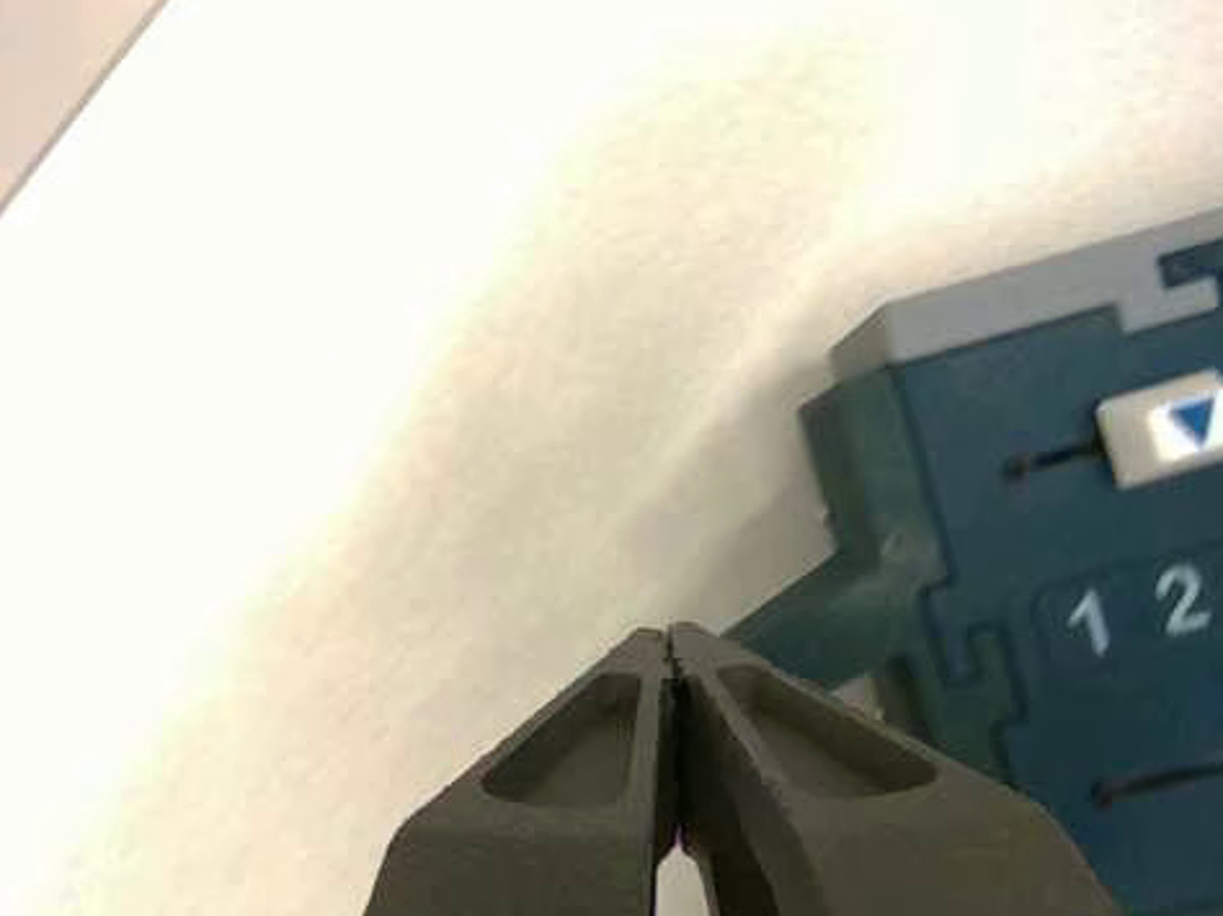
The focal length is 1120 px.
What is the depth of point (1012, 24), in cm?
27.6
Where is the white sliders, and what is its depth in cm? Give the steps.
Location: (1177, 429)
Endpoints: (1161, 385), (1187, 471)
Span in pixels = sqrt((1187 - 1161)**2 + (471 - 385)**2) = 90 px
True span ~ 1.5 cm
Depth = focal length * true span / span in pixels = 1120 * 1.5 / 90 = 18.7 cm
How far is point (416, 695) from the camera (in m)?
0.291
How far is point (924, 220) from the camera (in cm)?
27.7
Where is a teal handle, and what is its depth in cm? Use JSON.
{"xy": [829, 602], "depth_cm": 20.1}
